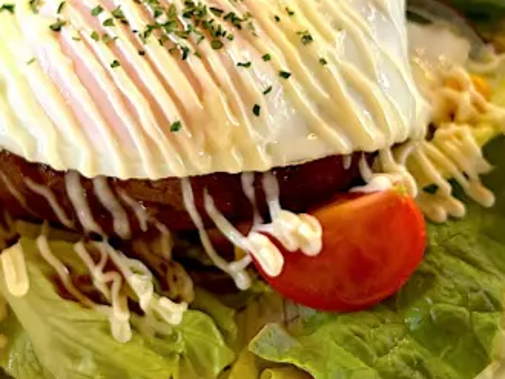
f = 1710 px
Input: please estimate depth for the green lettuce at (447,296)
a. 17.9 cm
b. 98.1 cm
c. 55.6 cm
d. 31.5 cm
Output: d. 31.5 cm
Input: Is distance camera to the red tomato slice at (355,253) smaller than 20 cm?
a. No
b. Yes
Output: a. No
Input: Could you tell me how far apart the sunny side up egg at (152,45) and the green lettuce at (447,296) really are?
a. 7.2 cm
b. 23.1 cm
c. 12.9 cm
Output: a. 7.2 cm
Input: Report the depth value at the sunny side up egg.
a. 32.3 cm
b. 18.3 cm
Output: a. 32.3 cm
Input: Please estimate how far the salad in bowl at (152,138) lies from the hamburger patty at (140,192).
Output: 1.3 cm
Input: camera to the hamburger patty distance pls
a. 32.1 cm
b. 18.7 cm
Output: a. 32.1 cm
Input: How far is the salad in bowl from me, looking through this camera?
a. 31.5 cm
b. 6.7 cm
c. 14.5 cm
Output: a. 31.5 cm
